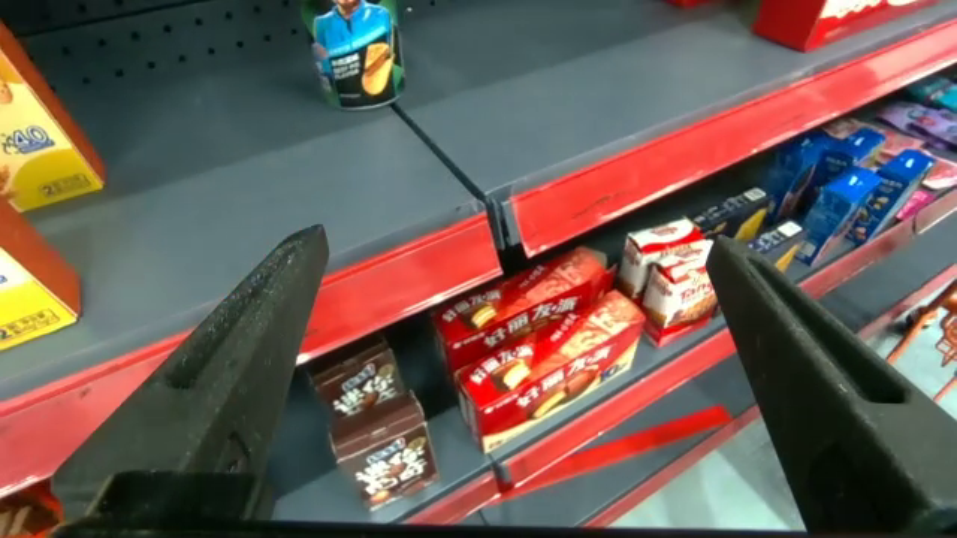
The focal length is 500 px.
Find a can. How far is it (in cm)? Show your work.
Location: (353, 24)
Opposite edges: (314, 56), (400, 48)
Span in the image = √((400 - 314)² + (56 - 48)²) = 86 px
Actual span ≈ 6.2 cm
Depth = focal length × actual span / span in the image = 500 × 6.2 / 86 = 36.0 cm
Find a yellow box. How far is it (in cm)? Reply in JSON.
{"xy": [51, 165], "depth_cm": 30.5}
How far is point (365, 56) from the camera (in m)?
0.358
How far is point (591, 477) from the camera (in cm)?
97.8
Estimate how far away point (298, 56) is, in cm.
46.3
